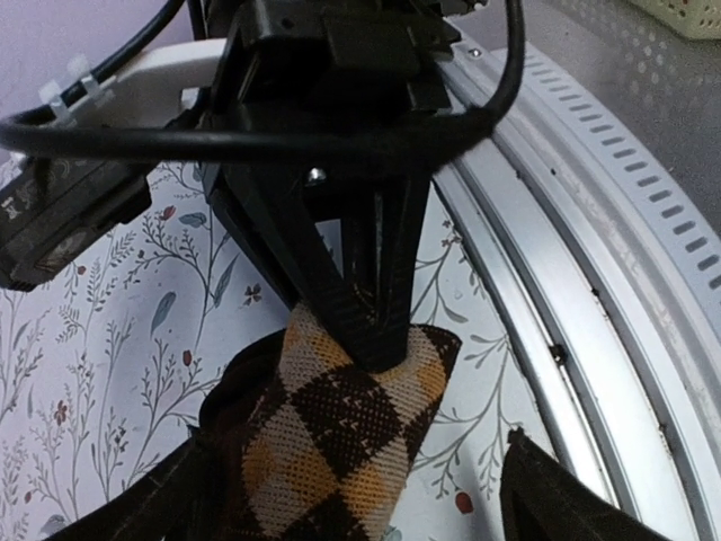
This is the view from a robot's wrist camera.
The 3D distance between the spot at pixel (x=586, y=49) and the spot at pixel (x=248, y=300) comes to 11.8 in.
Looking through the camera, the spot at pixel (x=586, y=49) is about 9.1 in away.
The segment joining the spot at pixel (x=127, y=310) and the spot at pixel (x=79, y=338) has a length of 1.7 in.
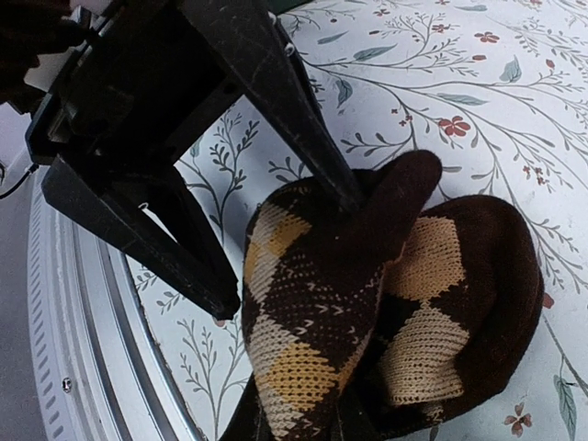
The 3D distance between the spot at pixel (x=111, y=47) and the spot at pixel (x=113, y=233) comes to 2.2 in.
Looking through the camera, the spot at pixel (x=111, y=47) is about 2.8 in away.
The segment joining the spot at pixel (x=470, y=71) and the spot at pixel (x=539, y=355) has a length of 6.1 in.
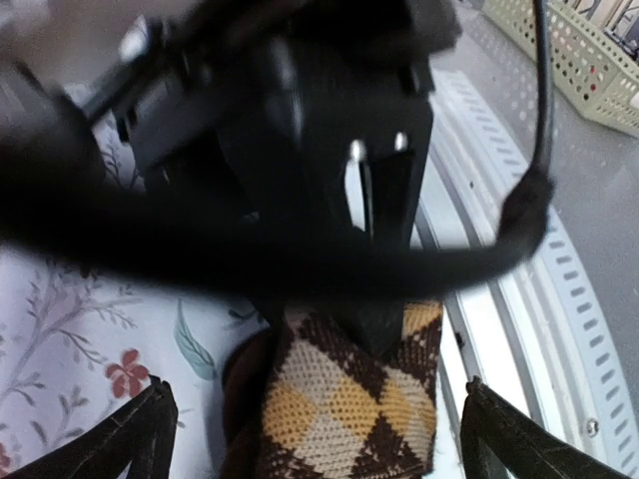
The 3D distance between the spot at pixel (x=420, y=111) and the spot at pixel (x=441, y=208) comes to 3.7 in.
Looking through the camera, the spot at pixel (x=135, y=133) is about 3.5 in away.
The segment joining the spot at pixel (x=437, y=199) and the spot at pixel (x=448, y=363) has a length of 3.5 in.
